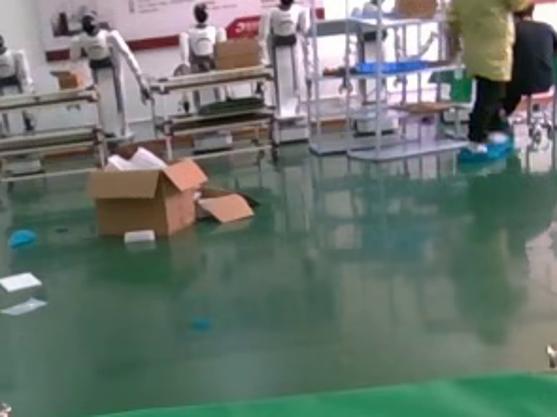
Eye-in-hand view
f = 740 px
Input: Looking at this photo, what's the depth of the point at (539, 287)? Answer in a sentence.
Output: It's roughly 3.62m from the lens.
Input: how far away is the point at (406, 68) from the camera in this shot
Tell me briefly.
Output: Approximately 6.55m.
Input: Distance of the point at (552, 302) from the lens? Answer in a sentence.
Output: It's about 3.43m away.
